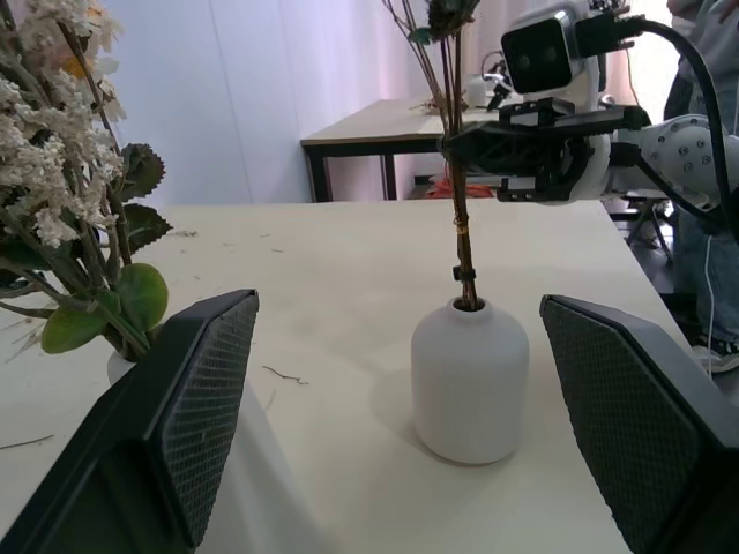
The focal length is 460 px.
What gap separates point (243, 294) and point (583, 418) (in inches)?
2.85

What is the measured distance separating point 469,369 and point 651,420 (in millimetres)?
189

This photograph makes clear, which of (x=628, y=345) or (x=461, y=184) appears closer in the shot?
(x=628, y=345)

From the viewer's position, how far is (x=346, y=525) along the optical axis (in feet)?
0.804

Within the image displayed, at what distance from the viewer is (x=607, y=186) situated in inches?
12.25

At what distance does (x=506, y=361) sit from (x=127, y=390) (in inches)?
8.66

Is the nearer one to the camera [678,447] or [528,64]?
[678,447]

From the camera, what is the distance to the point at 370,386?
1.170 ft

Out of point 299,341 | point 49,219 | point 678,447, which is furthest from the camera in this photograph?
point 299,341

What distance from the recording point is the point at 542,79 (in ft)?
0.917

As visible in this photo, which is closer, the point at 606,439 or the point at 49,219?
the point at 606,439

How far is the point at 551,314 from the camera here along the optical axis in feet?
0.340

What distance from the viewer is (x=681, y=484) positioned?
0.060m

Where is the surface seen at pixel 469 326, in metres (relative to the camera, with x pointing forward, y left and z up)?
(0.254, -0.057, -0.027)

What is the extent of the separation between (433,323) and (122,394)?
0.216 m

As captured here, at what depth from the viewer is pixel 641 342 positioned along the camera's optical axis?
2.83 inches

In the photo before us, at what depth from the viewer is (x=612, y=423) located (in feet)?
0.247

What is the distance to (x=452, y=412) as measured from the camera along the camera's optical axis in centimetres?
26.1

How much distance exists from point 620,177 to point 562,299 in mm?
256

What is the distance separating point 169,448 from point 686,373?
0.073m

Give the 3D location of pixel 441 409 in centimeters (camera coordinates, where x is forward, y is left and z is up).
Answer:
(26.4, -4.3, -7.6)

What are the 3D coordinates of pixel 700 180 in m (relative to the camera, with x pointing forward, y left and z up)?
(0.307, -0.226, 0.065)

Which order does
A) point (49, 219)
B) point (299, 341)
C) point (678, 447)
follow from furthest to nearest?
point (299, 341), point (49, 219), point (678, 447)
